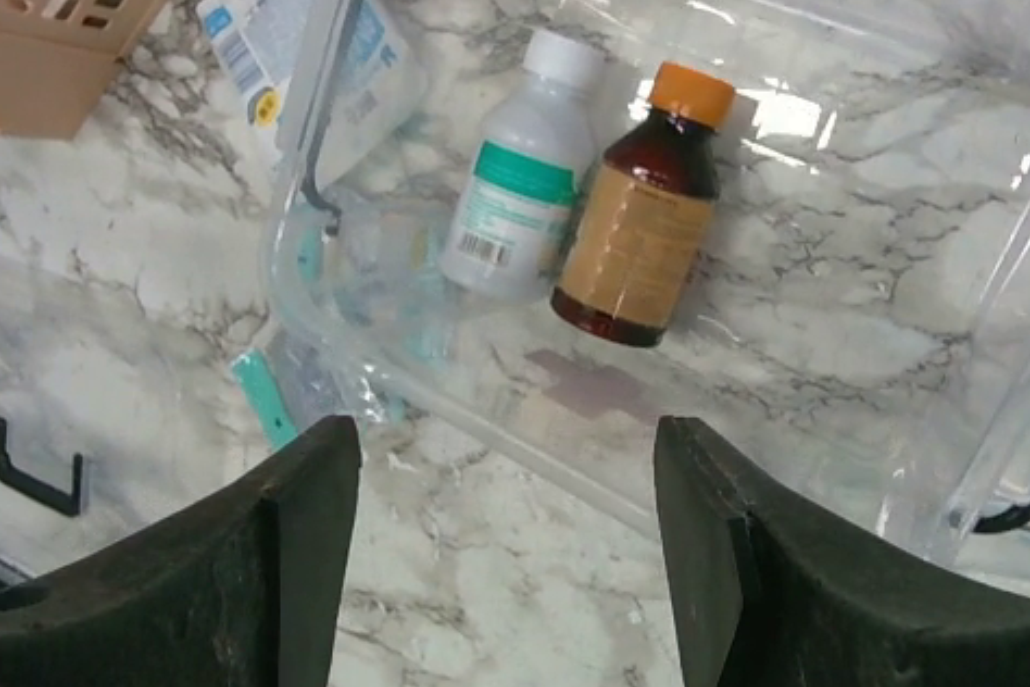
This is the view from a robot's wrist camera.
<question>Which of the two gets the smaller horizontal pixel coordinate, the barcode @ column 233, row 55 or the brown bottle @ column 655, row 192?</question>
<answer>the barcode</answer>
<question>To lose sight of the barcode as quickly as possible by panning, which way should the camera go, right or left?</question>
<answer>right</answer>
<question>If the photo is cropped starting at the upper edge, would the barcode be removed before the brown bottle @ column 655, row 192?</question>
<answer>yes</answer>
